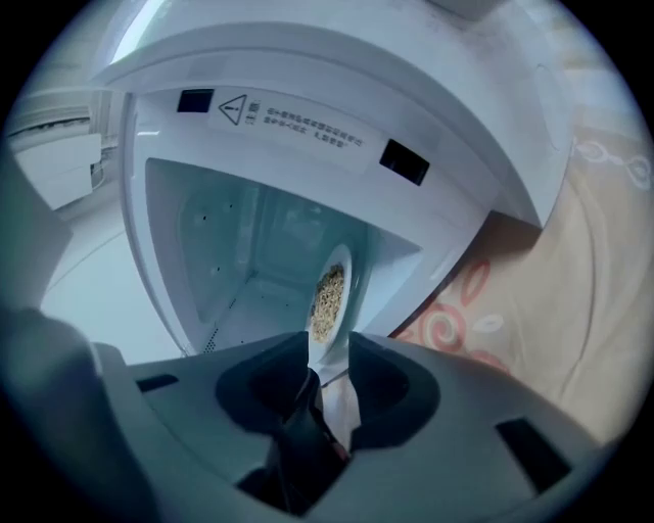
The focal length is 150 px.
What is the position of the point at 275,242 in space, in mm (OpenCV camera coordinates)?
(-115, -39, 339)

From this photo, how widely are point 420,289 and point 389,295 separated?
22 millimetres

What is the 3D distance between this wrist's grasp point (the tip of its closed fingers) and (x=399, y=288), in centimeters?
6.6

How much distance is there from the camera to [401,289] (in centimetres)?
9.7

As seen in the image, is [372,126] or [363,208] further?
[363,208]

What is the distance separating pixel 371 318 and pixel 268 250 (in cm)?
29.8

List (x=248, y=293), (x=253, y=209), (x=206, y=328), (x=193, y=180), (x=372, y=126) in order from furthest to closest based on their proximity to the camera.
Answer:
1. (x=248, y=293)
2. (x=253, y=209)
3. (x=206, y=328)
4. (x=193, y=180)
5. (x=372, y=126)

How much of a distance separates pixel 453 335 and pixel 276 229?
33.2 centimetres

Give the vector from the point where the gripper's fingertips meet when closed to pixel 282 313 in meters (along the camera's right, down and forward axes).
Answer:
(-0.095, 0.071, 0.236)

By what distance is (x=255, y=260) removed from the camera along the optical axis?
0.36m

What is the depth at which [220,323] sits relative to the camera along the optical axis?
0.778 feet

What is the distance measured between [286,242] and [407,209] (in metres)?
0.30

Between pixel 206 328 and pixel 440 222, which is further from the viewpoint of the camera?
pixel 206 328

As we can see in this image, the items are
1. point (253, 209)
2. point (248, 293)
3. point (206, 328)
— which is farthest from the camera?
point (248, 293)

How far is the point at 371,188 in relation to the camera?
0.198ft

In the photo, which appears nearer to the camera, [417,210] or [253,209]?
[417,210]

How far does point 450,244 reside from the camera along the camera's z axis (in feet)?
0.24

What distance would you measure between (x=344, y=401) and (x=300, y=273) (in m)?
0.28

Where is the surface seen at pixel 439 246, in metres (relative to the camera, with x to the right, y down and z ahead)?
(0.063, -0.007, 0.074)

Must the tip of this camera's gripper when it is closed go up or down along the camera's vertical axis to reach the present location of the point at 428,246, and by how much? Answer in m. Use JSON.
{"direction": "up", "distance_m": 0.060}

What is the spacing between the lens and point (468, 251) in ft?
0.31

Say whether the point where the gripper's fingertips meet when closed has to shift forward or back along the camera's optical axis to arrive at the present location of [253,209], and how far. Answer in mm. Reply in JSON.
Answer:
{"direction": "forward", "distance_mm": 166}

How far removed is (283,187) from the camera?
61mm

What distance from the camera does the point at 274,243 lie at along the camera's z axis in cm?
34.0

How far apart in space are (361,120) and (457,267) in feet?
0.40

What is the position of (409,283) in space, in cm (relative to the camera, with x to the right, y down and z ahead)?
(5.4, 1.5, 9.3)

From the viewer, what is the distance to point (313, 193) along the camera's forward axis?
2.46 inches
